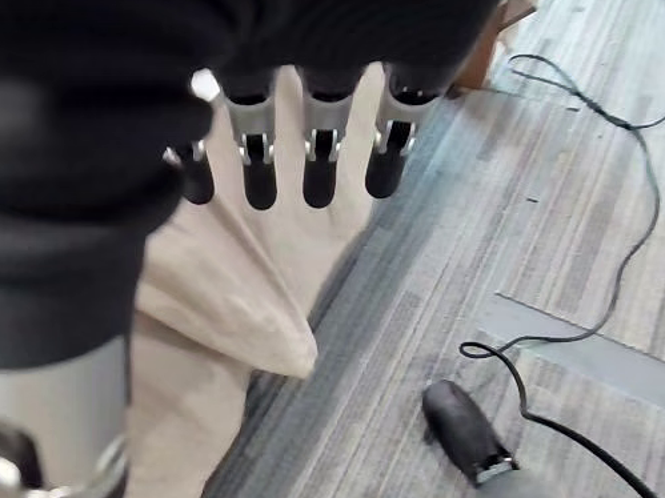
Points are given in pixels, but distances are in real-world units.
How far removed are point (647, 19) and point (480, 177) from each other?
569 mm

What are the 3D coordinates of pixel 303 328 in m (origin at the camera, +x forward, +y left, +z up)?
(0.416, 0.030, -0.081)

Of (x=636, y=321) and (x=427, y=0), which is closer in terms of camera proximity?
(x=427, y=0)

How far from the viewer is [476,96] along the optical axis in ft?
3.046

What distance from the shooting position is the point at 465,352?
632 mm

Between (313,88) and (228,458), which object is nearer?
(313,88)

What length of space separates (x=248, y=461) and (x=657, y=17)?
1218mm

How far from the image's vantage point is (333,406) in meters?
0.610

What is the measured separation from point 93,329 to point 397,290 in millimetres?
662

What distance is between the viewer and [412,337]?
656 mm

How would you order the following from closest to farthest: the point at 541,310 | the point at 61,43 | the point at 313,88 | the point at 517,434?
the point at 61,43 → the point at 313,88 → the point at 517,434 → the point at 541,310

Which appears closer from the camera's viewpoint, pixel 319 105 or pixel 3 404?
pixel 3 404

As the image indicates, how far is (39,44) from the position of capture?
0.044m

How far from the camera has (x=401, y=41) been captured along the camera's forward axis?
0.078 m

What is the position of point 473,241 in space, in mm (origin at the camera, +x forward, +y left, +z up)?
(736, -243, 11)

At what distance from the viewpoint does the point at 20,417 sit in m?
0.062

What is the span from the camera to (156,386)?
0.299 m

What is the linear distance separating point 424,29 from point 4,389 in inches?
3.50

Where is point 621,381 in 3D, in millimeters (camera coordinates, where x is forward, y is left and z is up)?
(579, -400, -185)

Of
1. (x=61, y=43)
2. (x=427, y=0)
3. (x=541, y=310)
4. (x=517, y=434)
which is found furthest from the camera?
(x=541, y=310)

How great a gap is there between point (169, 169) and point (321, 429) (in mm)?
597

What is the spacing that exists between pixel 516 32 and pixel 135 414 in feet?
3.621

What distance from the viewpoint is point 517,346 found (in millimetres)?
627
